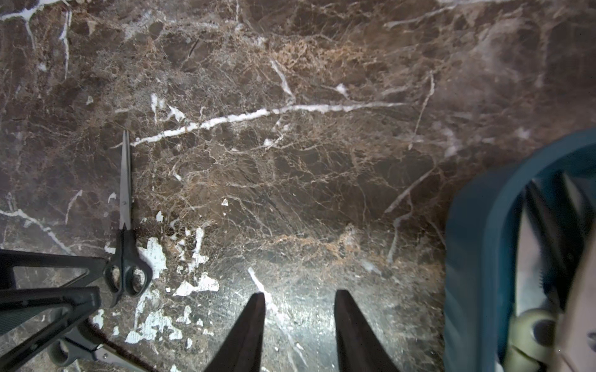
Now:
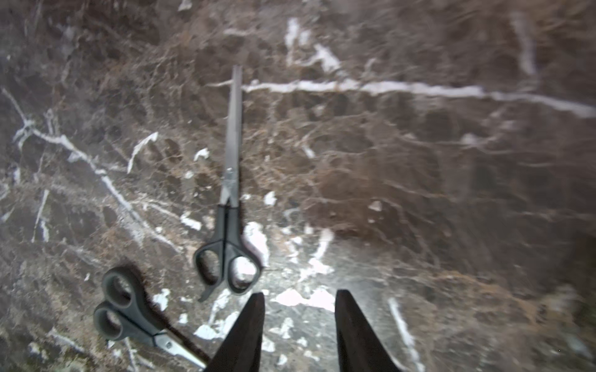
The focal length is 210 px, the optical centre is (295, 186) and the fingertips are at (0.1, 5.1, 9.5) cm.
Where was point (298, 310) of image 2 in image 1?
[192, 297]
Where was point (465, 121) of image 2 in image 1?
[263, 131]
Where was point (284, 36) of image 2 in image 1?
[150, 105]
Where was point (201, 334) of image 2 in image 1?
[130, 340]
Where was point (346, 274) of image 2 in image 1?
[218, 258]
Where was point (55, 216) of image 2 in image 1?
[17, 274]
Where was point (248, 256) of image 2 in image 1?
[138, 264]
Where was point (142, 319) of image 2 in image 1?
[82, 339]
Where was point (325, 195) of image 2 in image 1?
[193, 204]
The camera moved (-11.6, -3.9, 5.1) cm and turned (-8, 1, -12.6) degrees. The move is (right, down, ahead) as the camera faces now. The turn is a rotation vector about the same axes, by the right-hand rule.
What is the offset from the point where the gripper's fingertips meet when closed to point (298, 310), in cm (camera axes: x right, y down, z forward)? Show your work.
Match in image 1: (192, 297)
Lens distortion: small
Without the rotation = (192, 297) rotated by (8, -1, 12.6) degrees = (175, 239)
Shift in x = 175 - 298 = -123 px
Pixels from centre = 175 - 295 = -120 px
Depth = (focal length * move right - pixels from centre * move ahead) / shift = (210 * (-11.6) - (-120) * 5.1) / (-123) = (-2436 - (-612)) / (-123) = -1824 / (-123) = 14.8 cm
Right of the camera: about 0.2 cm
Down from the camera: about 8.1 cm
From the fingertips = (right, down, depth) - fingertips = (0.2, 8.1, 14.8) - (0.1, 5.1, 9.5) = (0.1, 3.0, 5.3) cm
Would the fingertips close on that exact spot? no
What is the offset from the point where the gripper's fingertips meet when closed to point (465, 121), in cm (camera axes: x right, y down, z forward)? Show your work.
Match in image 1: (263, 131)
Lens distortion: small
Without the rotation = (263, 131) rotated by (8, -1, 12.6) degrees = (274, 92)
Shift in x = 274 - 465 = -191 px
Pixels from centre = 274 - 295 = -21 px
Depth = (focal length * move right - pixels from centre * move ahead) / shift = (210 * (-11.6) - (-21) * 5.1) / (-191) = (-2436 - (-107.1)) / (-191) = -2328.9 / (-191) = 12.2 cm
Right of the camera: about 10.0 cm
Down from the camera: about -3.5 cm
From the fingertips = (right, down, depth) - fingertips = (10.0, -3.5, 12.2) - (0.1, 5.1, 9.5) = (9.9, -8.6, 2.7) cm
Would the fingertips close on that exact spot? no
